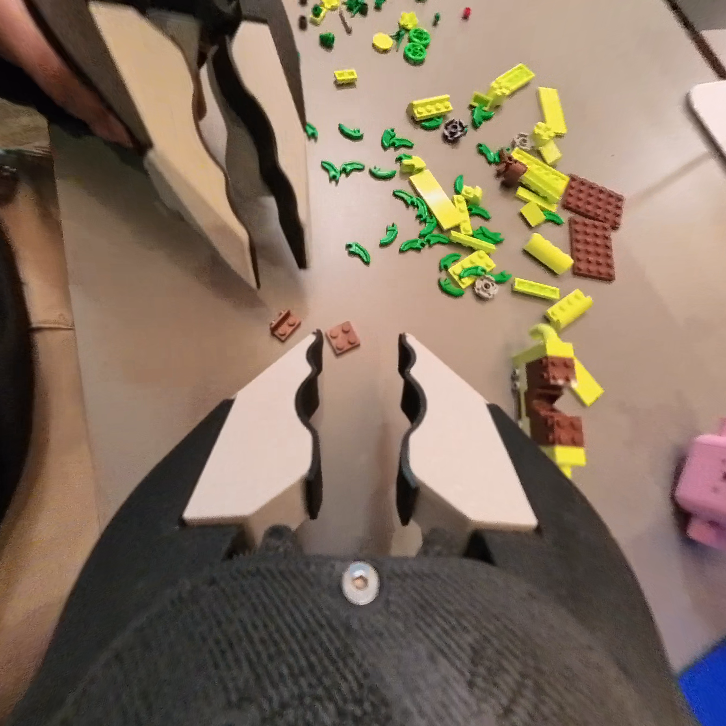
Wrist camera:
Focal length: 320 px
the surface at <583, 297> to the surface at <100, 489> straight line (inches): 12.0
which nearer the surface at <697, 508> or the surface at <100, 489>: surface at <100, 489>
more remote of the surface at <520, 247> and the surface at <362, 11>: surface at <362, 11>
the surface at <583, 297>/the surface at <165, 434> closer to camera: surface at <165, 434>
the surface at <149, 452> depth value (inches): 6.4
